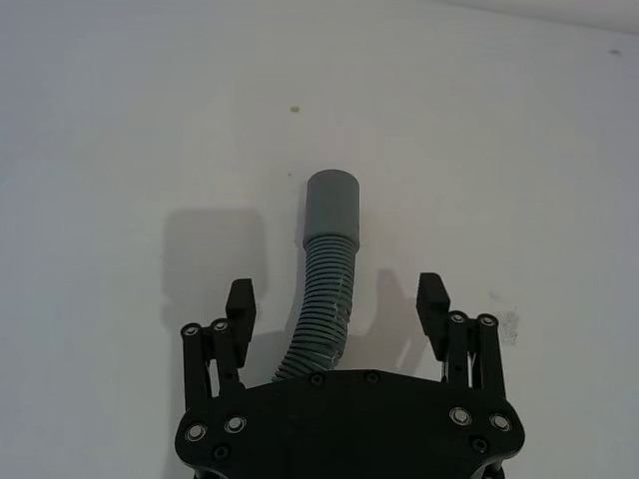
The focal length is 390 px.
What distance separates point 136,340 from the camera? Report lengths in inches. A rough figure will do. 7 inches
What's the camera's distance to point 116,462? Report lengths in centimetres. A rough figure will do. 17 centimetres
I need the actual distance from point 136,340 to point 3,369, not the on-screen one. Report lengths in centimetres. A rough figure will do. 6 centimetres
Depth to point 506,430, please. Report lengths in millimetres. 102 millimetres
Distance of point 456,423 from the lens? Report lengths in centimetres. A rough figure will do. 10 centimetres
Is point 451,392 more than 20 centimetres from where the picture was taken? No
